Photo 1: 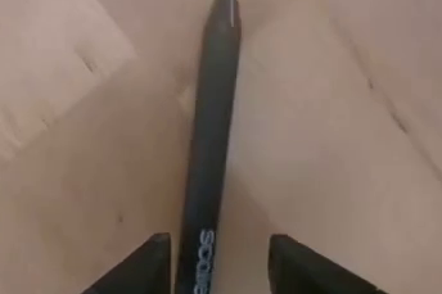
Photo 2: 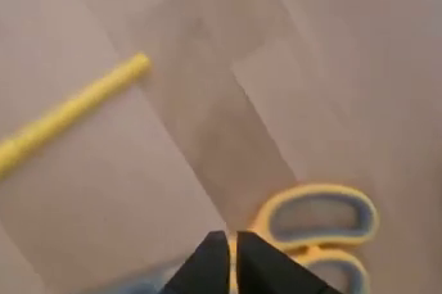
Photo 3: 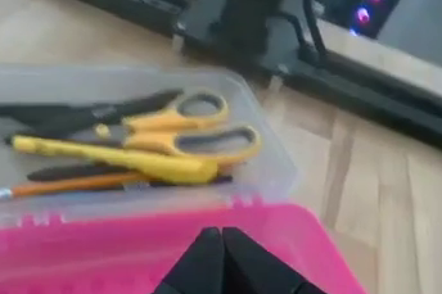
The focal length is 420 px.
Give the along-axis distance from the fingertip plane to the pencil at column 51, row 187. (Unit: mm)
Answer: 161 mm.
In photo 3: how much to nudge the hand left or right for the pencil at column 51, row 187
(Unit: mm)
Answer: Left by 98 mm.
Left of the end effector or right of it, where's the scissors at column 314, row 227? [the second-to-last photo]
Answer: Right.
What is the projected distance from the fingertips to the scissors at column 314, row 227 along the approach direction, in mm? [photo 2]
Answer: 113 mm.
